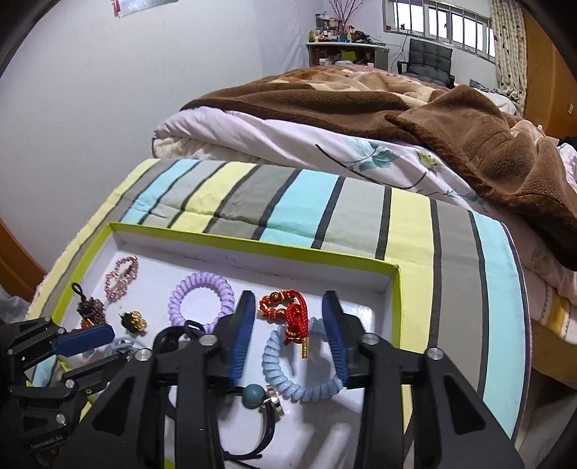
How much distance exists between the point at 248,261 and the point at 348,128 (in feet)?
1.325

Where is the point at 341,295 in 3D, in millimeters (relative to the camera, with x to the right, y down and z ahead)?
(37, 35, 143)

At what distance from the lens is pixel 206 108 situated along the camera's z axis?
503 mm

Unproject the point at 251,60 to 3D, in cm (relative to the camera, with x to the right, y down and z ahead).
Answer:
(-26.5, -138.0, 125.3)

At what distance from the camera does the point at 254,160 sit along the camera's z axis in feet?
1.454

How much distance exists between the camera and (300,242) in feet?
0.585

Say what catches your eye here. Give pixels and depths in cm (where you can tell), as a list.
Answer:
- red bracelet (289, 312)
- blue coil (295, 375): 11.6 cm

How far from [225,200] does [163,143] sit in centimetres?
50.1

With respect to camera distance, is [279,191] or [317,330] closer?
[317,330]

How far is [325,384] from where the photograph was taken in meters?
0.105

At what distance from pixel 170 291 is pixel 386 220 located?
0.637ft

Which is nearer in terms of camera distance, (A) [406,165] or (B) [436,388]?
(B) [436,388]

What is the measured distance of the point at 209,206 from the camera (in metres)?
0.217

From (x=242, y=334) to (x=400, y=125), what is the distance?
1.505ft

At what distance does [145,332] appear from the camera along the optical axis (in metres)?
0.138

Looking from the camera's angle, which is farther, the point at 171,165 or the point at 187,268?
the point at 171,165

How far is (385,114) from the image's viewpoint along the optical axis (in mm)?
411

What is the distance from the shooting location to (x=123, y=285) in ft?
0.543
